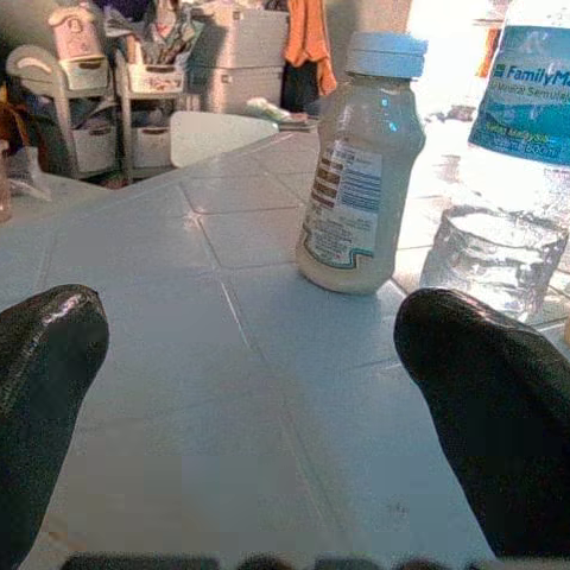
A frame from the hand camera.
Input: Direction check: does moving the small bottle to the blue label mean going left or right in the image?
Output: right
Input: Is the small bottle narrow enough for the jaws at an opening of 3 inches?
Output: yep
